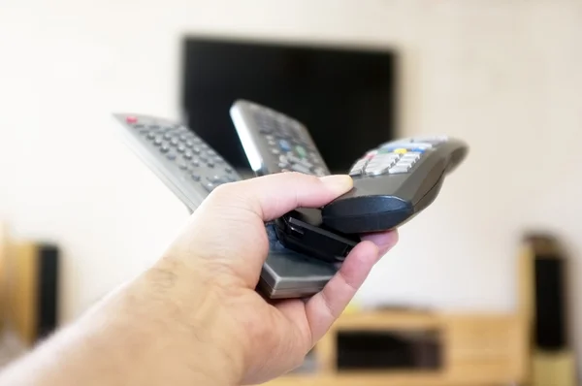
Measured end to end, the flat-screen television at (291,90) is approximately 94 centimetres.
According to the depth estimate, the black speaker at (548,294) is 386 centimetres from the camera.
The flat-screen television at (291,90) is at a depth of 391 centimetres.
